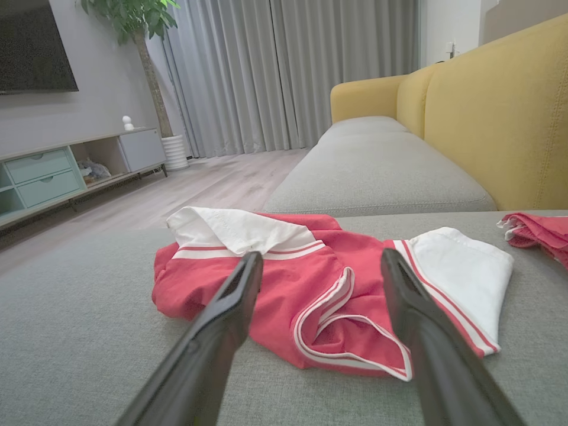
Comparing how far the garment located at (306,295) and pixel (41,61) are from the camera, the nearer is the garment located at (306,295).
With pixel (375,344) set to zero depth, pixel (282,280) sits at 60 mm.
Relative to the camera, pixel (473,278) sits at a depth of 254 mm.
The range from the camera to pixel (298,366) is 216 mm.
Straight-line distance, the garment located at (306,295) to pixel (329,328): 36 mm.
The camera sees pixel (329,328) at a depth of 225 mm.
In camera coordinates, pixel (145,197) has a depth of 2491 mm.
